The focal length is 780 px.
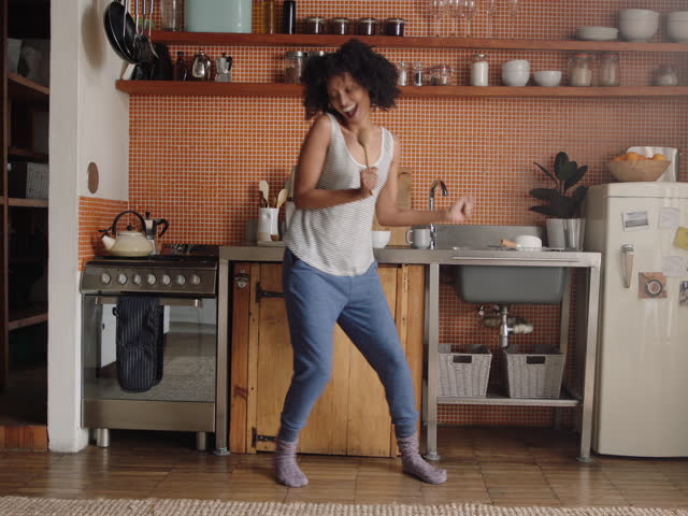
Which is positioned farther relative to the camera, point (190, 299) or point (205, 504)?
point (190, 299)

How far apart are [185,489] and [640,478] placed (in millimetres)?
1708

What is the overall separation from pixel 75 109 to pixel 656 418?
105 inches

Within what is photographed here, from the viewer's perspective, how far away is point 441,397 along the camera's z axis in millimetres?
3232

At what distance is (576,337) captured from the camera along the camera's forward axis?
3626 millimetres

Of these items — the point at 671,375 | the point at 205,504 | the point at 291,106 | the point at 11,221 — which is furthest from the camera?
the point at 11,221

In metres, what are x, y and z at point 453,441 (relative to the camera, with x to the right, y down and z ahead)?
(0.49, 0.82, 3.46)

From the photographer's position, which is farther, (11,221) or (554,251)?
(11,221)

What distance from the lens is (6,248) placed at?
4.13 metres

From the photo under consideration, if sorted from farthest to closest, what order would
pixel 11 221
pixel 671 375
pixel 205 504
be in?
pixel 11 221, pixel 671 375, pixel 205 504

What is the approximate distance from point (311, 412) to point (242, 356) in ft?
1.18

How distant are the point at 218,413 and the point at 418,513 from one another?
1.05 m

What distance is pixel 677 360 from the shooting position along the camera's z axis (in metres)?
3.12

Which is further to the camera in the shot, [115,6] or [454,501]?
[115,6]

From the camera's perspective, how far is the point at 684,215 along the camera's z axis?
309cm

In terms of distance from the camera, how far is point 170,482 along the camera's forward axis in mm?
2855

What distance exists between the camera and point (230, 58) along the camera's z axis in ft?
12.1

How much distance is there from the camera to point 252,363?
316cm

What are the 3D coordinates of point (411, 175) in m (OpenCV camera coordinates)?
(0.32, -0.40, 3.72)

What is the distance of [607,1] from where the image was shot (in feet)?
12.0

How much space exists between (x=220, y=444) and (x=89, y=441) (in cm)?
61

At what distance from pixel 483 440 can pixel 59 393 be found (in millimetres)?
1826

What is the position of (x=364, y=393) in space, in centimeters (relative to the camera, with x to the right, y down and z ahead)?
(9, 55, 313)
